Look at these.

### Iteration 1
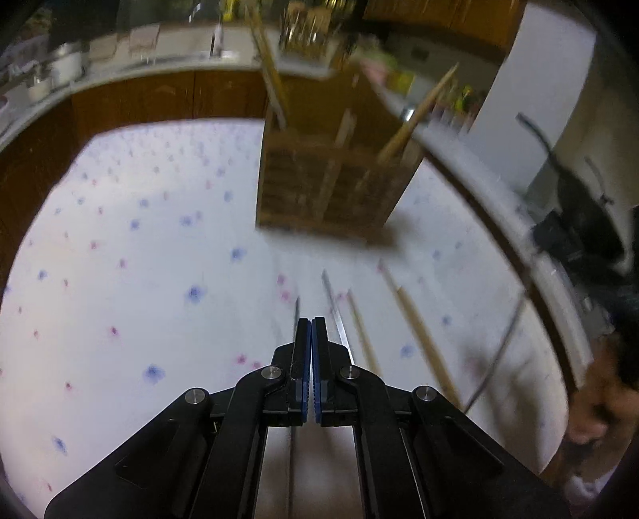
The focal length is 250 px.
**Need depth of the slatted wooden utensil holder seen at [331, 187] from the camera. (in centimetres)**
23.2 cm

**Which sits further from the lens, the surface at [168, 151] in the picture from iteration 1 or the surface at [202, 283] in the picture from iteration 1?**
The surface at [168, 151] in the picture from iteration 1


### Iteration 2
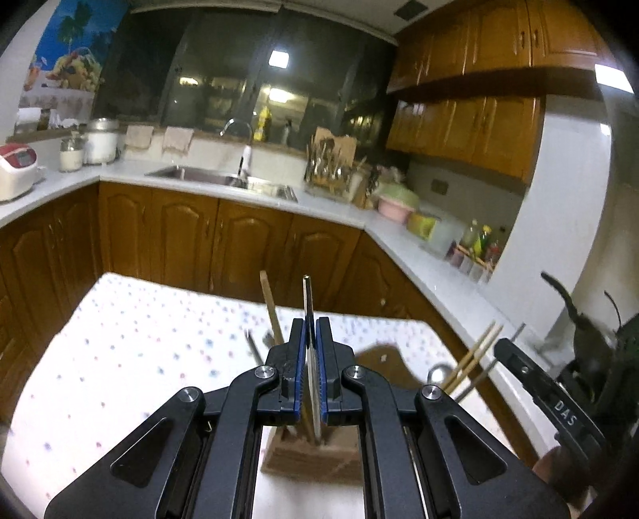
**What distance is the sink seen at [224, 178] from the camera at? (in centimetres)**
135.9 cm

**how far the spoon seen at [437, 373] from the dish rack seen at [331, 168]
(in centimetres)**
136.2 cm

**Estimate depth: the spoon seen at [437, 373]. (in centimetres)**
20.9 cm


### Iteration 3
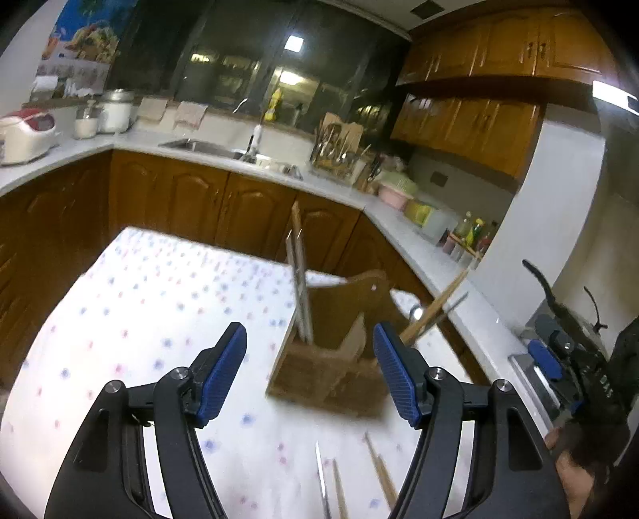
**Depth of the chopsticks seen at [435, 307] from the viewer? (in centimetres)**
25.4 cm

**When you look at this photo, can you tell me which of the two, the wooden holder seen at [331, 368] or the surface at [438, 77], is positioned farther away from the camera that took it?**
The surface at [438, 77]

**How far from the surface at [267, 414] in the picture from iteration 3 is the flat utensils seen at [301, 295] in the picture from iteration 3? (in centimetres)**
17.2 cm

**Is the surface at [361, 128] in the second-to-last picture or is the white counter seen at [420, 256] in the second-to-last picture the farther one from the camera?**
The surface at [361, 128] in the second-to-last picture

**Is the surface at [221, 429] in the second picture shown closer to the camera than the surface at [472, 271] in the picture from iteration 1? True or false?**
True

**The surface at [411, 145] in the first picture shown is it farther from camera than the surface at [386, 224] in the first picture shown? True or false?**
False

